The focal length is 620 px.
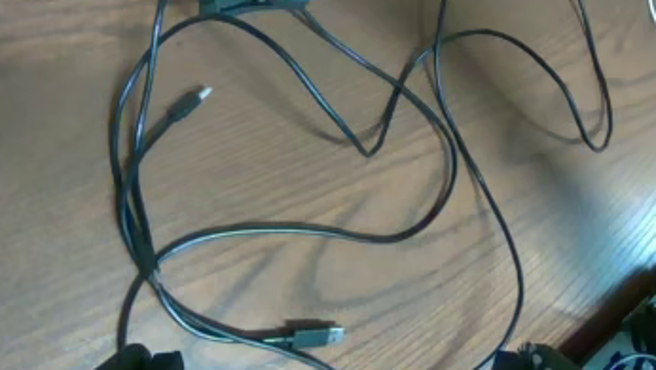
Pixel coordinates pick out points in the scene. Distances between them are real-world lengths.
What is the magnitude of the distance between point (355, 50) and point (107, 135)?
0.215 meters

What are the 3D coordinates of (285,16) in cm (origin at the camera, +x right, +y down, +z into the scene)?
(-3.5, -13.8, 49.7)

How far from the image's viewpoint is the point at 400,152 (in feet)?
1.669

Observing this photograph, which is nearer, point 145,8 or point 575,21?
point 145,8

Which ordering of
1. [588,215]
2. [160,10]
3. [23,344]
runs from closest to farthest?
[23,344], [160,10], [588,215]

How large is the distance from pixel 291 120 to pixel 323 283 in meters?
0.126

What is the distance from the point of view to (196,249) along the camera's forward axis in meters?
0.419

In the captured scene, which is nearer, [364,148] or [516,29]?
[364,148]

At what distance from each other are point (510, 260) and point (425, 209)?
9.2cm

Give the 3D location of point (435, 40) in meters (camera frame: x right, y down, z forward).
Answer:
(0.098, -0.132, 0.556)

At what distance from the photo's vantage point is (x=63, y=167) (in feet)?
1.300

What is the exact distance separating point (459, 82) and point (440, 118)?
0.046m

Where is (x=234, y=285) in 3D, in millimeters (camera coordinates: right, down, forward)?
(-64, 68, 423)

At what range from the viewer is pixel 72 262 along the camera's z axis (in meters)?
0.385

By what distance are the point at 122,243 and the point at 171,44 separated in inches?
5.91

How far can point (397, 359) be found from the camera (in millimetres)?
459

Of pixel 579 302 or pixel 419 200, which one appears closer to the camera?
pixel 419 200

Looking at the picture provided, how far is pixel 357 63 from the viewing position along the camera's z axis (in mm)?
514

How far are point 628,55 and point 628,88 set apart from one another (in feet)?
0.138

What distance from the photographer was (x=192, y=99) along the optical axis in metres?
0.442

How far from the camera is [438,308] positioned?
19.09 inches

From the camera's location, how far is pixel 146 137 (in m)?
0.425

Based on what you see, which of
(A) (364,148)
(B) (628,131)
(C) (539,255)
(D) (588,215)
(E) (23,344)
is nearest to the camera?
(E) (23,344)
